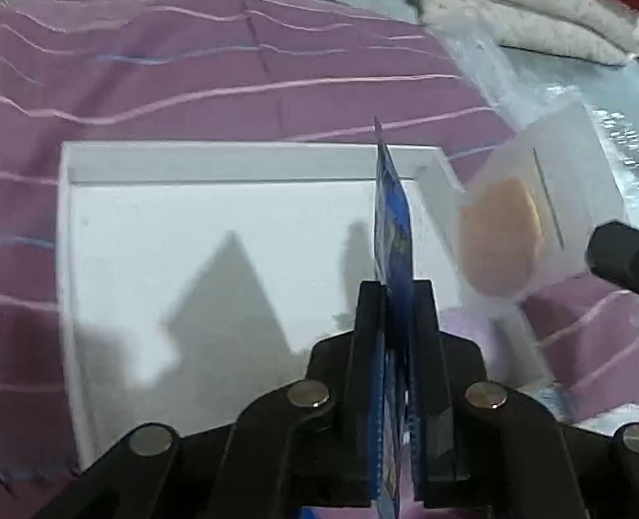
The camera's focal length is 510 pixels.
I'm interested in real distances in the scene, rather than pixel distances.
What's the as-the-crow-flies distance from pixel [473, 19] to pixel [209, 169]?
17.1 in
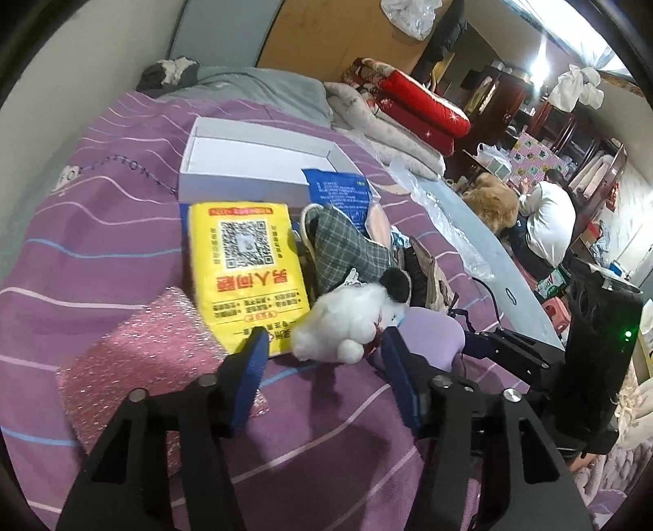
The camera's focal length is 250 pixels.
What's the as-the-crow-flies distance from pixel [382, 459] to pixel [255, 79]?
39.1 in
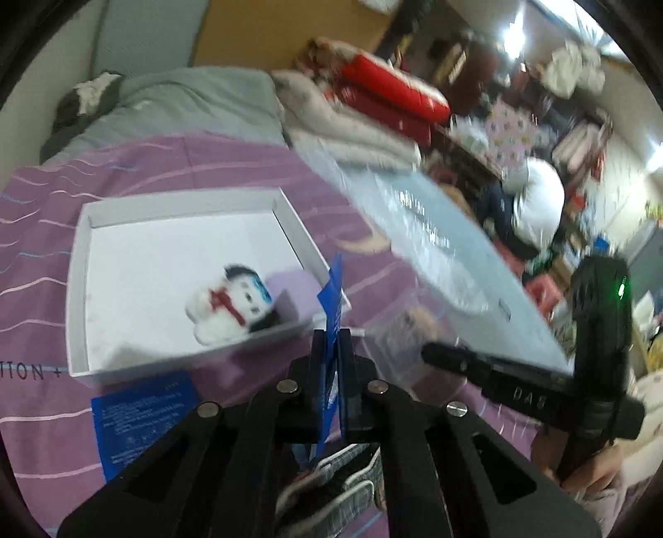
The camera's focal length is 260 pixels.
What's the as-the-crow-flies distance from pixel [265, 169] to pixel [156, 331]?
11.3 in
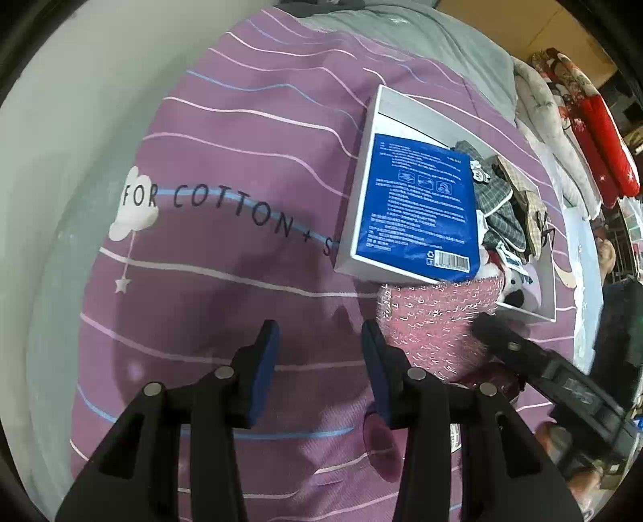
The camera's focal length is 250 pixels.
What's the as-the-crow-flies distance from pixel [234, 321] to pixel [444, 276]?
5.4 in
